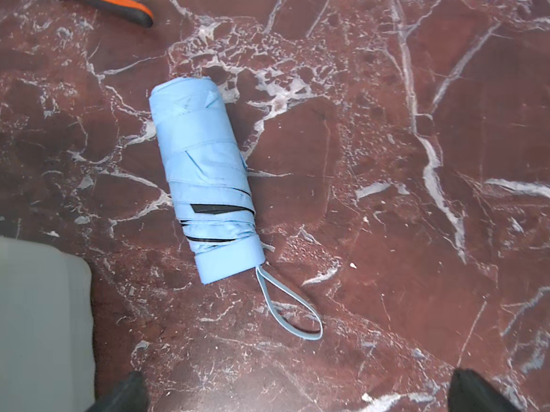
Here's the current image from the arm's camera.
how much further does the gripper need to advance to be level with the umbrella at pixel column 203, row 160 17.5 cm forward.
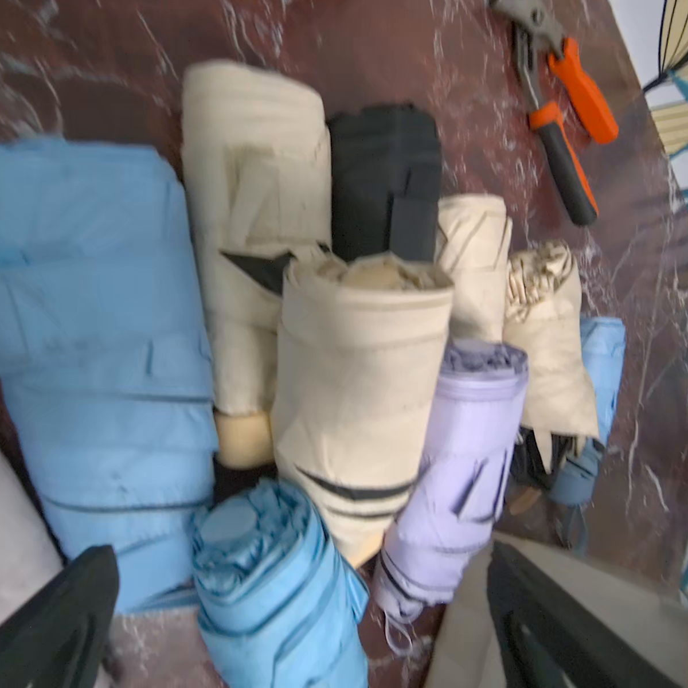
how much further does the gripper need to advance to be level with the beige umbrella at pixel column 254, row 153 10.7 cm forward.
